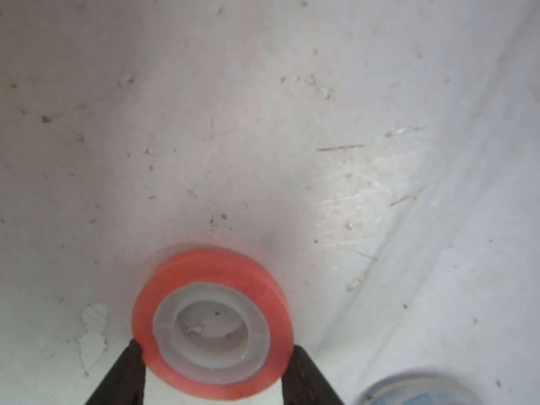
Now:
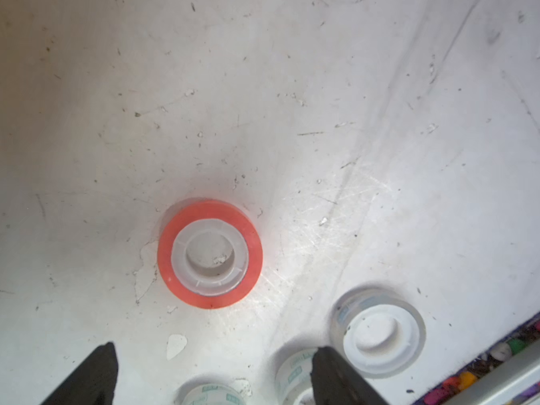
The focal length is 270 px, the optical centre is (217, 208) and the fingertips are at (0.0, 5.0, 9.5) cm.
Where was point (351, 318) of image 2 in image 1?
out of view
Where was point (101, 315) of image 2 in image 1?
[43, 385]
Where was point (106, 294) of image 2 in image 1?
[45, 362]
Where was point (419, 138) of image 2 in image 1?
out of view
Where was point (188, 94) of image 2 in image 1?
[125, 83]
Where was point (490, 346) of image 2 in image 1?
out of view
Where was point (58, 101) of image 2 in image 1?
out of view
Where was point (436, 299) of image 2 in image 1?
[525, 396]
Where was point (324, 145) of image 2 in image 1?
[364, 167]
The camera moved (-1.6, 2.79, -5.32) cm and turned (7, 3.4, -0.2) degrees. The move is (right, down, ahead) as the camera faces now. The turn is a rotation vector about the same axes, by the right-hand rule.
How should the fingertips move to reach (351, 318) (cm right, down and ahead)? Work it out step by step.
Match in image 1: out of view, so can't triangulate
Estimated depth: about 14.2 cm
Right of the camera: about 7.1 cm
Down from the camera: about 5.4 cm
Offset = (right, down, depth) - fingertips = (7.1, 5.4, 14.2) - (0.0, 5.0, 9.5) = (7.1, 0.4, 4.7) cm
If I closed now, would that point be between the fingertips? no
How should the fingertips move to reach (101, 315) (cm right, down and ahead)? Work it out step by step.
Match in image 1: (43, 385)
Lens distortion: small
Corrected for the turn = (43, 385) rotated by (-7, -3.4, 0.2) degrees = (0, 445)
Disparity in y = 445 - 315 = 130 px
Pixels from centre = 445 - 208 = 237 px
Depth = (focal length * move down - pixels from centre * move ahead) / disparity = (270 * 2.79 - 237 * (-5.32)) / 130 = (753.3 - (-1260.84)) / 130 = 2014.14 / 130 = 15.5 cm
Right of the camera: about -6.7 cm
Down from the camera: about 5.8 cm
Offset = (right, down, depth) - fingertips = (-6.7, 5.8, 15.5) - (0.0, 5.0, 9.5) = (-6.7, 0.8, 6.0) cm
If I closed now, would that point be between the fingertips? no
